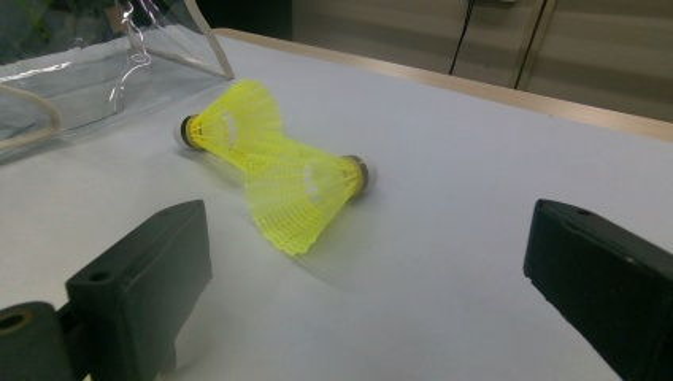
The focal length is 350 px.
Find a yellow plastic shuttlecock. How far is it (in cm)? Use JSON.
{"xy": [297, 192], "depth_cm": 21.4}
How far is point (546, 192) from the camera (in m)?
0.233
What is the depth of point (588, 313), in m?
0.074
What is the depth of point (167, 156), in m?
0.268
